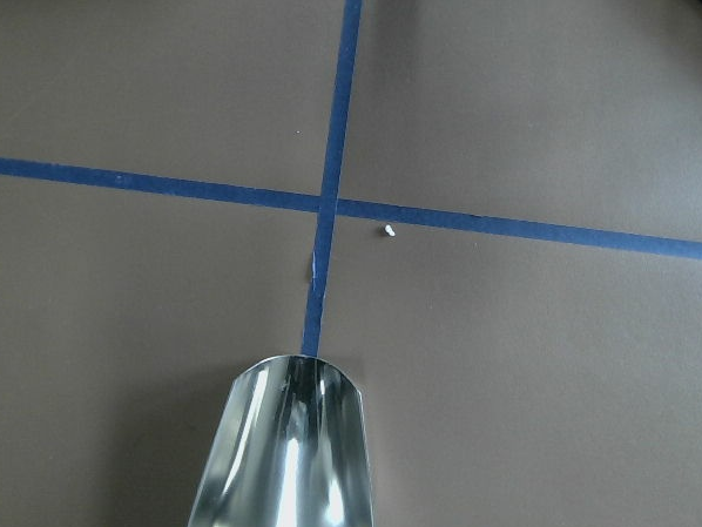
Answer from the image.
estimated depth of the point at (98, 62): 32.5 centimeters
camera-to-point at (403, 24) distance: 32.9 centimeters
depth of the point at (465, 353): 32.2 centimeters
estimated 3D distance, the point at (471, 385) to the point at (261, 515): 13.8 centimeters
